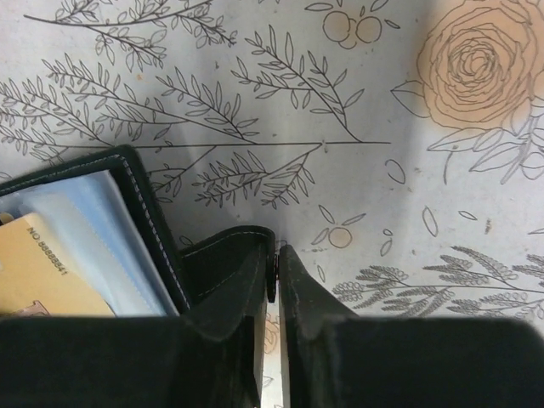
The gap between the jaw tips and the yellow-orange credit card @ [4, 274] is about 4 inches.
